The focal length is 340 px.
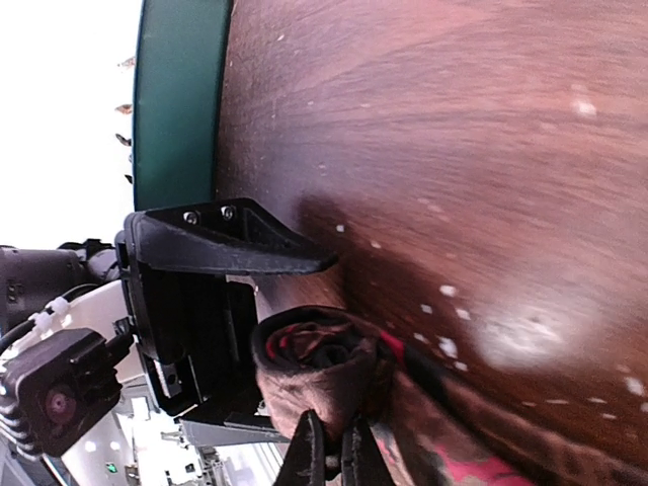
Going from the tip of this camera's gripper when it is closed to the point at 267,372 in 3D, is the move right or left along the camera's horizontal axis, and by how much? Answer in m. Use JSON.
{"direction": "left", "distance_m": 0.020}

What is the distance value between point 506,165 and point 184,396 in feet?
0.58

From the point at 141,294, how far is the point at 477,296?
13.0 cm

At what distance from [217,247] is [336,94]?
0.07 meters

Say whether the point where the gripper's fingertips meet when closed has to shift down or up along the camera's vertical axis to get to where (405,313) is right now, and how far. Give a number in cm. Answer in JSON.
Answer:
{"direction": "up", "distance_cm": 3.3}

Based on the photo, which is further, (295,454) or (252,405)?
(252,405)

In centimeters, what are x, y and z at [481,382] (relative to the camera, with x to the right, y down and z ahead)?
(3.8, 3.5, 7.5)

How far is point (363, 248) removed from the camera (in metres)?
0.12

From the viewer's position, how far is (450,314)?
84 millimetres

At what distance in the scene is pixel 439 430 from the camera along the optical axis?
7.5cm

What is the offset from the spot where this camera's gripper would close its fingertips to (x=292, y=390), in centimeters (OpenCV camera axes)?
(-1.2, -1.2, -0.1)

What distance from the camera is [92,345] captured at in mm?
109

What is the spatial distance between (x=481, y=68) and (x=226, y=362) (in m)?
0.18

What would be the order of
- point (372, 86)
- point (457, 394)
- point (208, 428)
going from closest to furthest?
point (457, 394) < point (372, 86) < point (208, 428)

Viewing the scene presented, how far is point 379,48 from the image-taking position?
0.10 metres

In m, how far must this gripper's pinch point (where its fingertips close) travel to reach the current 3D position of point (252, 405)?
0.08

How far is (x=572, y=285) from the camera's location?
0.05 metres

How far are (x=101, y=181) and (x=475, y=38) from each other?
741mm

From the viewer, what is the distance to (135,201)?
29.5 centimetres

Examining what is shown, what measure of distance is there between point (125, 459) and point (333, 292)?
4294mm

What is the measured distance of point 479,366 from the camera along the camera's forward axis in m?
0.07

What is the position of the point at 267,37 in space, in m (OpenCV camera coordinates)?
(-0.038, -0.125, 0.184)

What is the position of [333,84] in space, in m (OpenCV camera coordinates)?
(0.002, -0.060, 0.123)

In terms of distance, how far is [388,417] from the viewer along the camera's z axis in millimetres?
92

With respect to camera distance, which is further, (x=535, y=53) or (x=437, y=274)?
(x=437, y=274)

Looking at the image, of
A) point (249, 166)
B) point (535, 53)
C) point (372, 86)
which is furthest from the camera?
point (249, 166)
